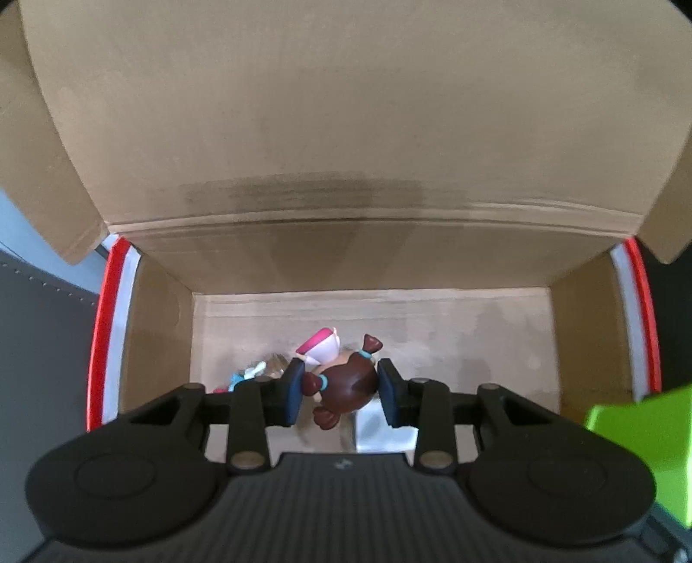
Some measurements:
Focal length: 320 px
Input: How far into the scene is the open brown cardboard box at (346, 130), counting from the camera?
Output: The open brown cardboard box at (346, 130) sits about 11.6 cm away.
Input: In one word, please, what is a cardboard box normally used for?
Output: Storage
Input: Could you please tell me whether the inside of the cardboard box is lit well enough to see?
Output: Yes, the inside of the box is lit well enough to see clearly.
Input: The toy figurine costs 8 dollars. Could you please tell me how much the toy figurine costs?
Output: The toy figurine costs 8 dollars.
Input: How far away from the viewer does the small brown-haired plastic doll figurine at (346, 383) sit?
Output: Its depth is about 13.6 cm.
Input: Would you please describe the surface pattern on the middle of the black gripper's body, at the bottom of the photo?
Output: It has a pattern of narrow parallel ridges.
